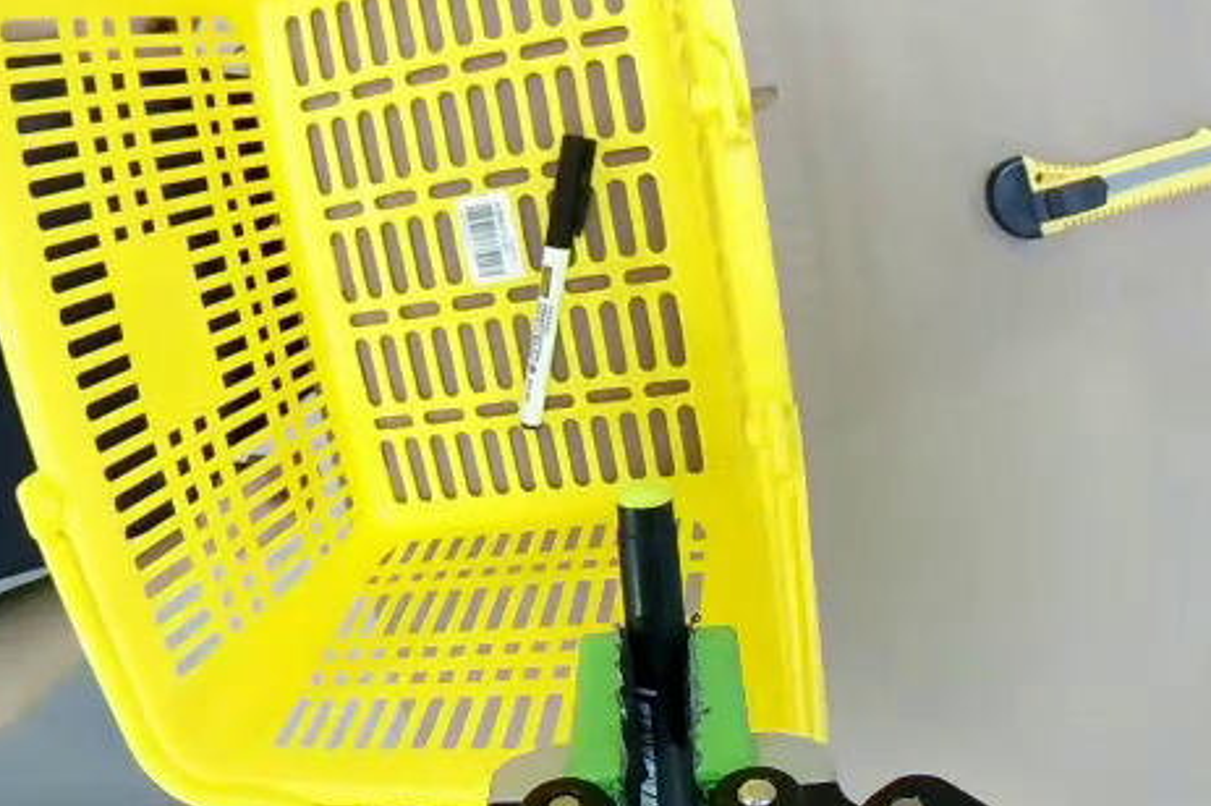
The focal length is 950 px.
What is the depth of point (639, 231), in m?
0.416
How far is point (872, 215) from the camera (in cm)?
40.2
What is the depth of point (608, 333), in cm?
43.3
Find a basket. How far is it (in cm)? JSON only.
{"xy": [275, 24], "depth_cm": 40.9}
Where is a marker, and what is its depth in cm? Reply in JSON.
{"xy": [571, 194], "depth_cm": 40.2}
